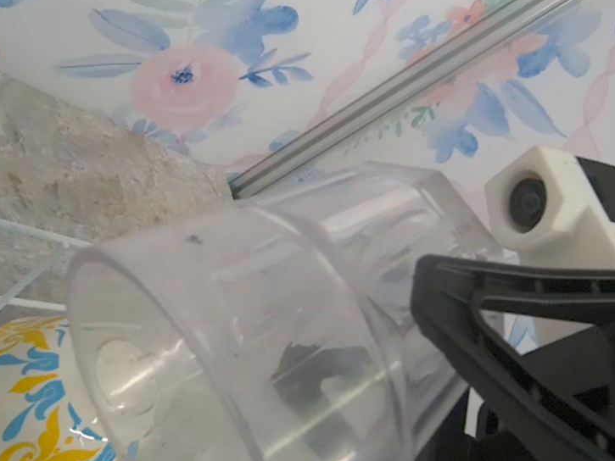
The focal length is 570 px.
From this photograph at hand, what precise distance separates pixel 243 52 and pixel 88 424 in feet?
1.397

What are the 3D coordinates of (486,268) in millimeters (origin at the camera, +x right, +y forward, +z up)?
(41, 130, -8)

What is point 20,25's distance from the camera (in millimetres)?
485

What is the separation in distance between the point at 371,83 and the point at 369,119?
0.151 feet

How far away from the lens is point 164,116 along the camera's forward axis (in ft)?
2.206

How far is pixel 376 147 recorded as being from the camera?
0.816 m

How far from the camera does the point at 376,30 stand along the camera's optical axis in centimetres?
68.7

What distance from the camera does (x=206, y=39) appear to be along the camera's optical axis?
588 mm

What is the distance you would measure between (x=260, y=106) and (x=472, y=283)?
631mm

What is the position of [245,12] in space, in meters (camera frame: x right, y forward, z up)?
(-0.062, 0.579, 0.206)

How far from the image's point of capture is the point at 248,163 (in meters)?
0.840

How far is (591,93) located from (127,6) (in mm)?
551

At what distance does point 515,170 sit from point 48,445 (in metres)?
0.269

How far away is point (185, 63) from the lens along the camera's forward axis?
1.995ft

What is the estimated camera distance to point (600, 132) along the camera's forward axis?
692mm

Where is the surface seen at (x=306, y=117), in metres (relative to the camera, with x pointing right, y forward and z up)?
(0.000, 0.796, 0.147)

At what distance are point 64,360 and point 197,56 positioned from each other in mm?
372

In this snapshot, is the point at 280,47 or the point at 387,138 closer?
the point at 280,47

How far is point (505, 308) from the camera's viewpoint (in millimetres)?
135
